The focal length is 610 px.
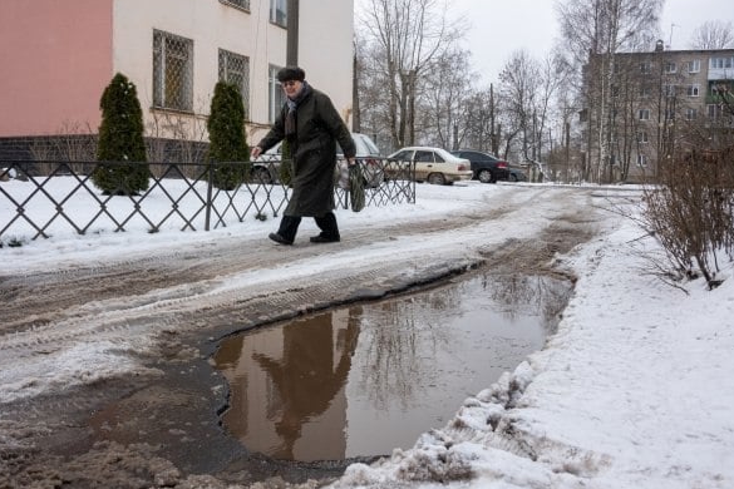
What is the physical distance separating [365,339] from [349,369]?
1.71 ft

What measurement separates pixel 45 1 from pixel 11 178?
777 centimetres

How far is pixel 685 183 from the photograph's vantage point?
14.2 feet

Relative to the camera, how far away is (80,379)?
2857 mm

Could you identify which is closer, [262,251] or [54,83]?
[262,251]

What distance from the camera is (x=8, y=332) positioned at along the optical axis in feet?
11.8

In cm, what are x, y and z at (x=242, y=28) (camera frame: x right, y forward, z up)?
(-332, 1631, 578)

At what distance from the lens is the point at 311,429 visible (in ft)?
8.57

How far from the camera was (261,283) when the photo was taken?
5004mm

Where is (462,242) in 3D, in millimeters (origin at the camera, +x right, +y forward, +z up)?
(1192, 7706, 24)

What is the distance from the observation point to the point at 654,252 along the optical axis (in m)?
5.22

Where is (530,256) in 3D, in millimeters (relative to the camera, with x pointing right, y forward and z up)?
(1858, 7031, -136)

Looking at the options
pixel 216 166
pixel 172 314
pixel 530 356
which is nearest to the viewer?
pixel 530 356

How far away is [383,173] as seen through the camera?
13021 mm

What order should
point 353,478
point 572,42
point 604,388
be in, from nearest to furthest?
point 353,478 → point 604,388 → point 572,42

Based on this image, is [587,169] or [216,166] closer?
[216,166]

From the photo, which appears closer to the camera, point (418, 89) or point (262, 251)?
point (262, 251)

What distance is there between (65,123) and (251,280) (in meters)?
10.2

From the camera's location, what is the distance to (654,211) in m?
4.62

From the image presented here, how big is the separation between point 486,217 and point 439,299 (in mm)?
6659

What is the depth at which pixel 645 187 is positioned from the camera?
4.78m

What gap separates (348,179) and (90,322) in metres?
7.78

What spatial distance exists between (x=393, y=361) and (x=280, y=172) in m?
7.67
